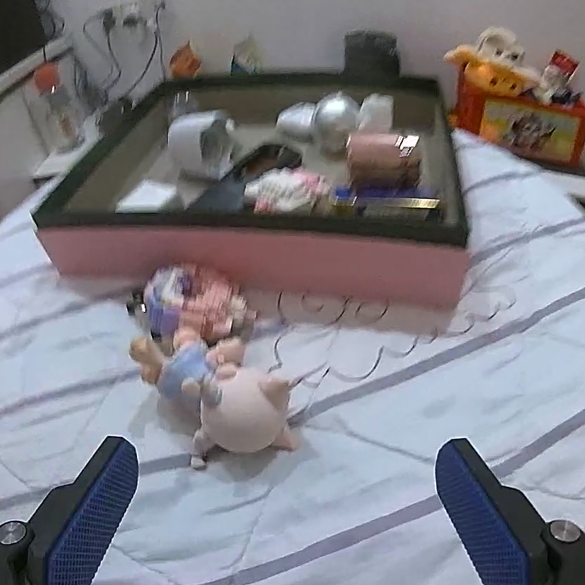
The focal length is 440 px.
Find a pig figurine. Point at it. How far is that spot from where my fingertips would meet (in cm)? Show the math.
Where the fingertips would meet: pixel (287, 449), depth ≈ 12.9 cm
Pig figurine: pixel (243, 411), depth ≈ 17.9 cm
Ahead = object depth - fingertip depth = 17.9 - 12.9 = 5.0 cm
Right of the fingertips ≈ -1.8 cm
Down from the fingertips ≈ -0.3 cm
Total distance = √(ahead² + right² + down²) = √(5.0² + (-1.8)² + (-0.3)²) = 5.3 cm
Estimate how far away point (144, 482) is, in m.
0.195
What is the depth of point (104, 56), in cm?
105.4
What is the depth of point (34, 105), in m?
0.932
